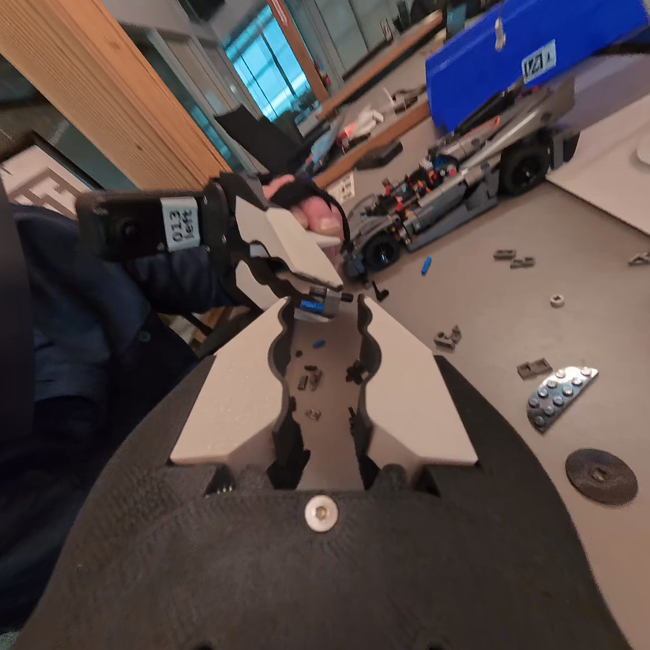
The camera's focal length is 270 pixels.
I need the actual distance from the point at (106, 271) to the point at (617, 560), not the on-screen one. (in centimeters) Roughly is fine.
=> That's roughly 49 cm.
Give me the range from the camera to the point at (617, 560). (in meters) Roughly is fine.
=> 0.11 m, roughly.
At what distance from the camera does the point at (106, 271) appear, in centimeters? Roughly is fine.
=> About 34 cm from the camera.
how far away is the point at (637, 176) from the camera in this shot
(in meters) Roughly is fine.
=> Close to 0.22 m.
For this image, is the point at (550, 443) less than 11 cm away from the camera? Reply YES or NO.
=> NO
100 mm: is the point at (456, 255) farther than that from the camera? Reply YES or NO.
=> YES
